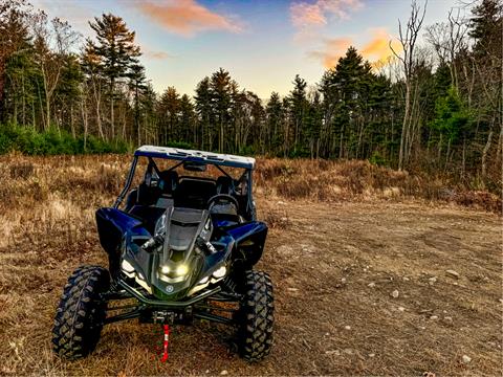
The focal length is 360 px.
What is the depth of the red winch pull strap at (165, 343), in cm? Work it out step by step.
Opposite edges: (166, 324), (164, 362)
Real size: about 29.5 cm
Size in the image = sqrt((166 - 164)^2 + (362 - 324)^2) = 38 px
Depth = focal length * real size / size in the image = 360 * 29.5 / 38 = 279.5 cm
